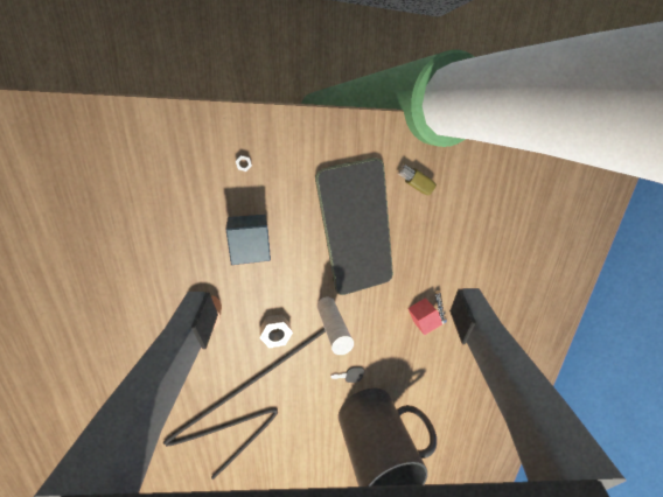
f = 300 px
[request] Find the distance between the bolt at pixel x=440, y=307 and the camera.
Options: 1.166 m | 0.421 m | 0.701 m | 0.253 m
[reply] 0.421 m
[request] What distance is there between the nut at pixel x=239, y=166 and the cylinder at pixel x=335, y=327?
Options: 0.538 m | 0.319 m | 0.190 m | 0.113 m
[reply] 0.190 m
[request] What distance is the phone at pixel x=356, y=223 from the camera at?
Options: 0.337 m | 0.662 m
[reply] 0.337 m
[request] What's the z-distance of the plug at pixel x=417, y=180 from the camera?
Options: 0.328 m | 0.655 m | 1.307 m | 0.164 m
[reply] 0.328 m
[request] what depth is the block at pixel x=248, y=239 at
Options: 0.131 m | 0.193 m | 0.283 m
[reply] 0.283 m
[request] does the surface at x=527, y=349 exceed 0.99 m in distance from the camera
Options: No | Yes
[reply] No
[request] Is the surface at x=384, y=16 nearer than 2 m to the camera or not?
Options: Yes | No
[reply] Yes
